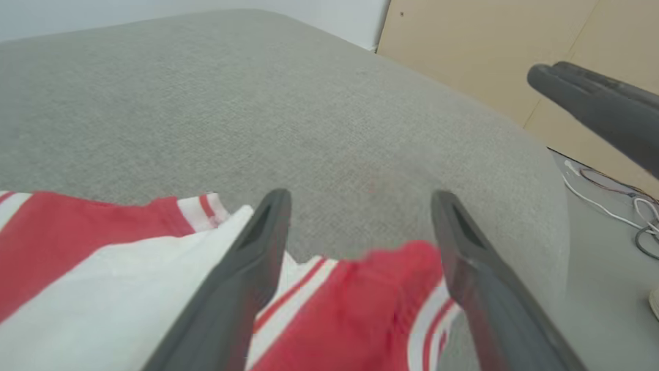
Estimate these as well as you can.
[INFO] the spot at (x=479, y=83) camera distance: 110.5cm
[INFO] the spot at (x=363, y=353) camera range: 14.9cm
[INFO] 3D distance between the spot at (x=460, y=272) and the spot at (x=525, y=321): 2.0cm
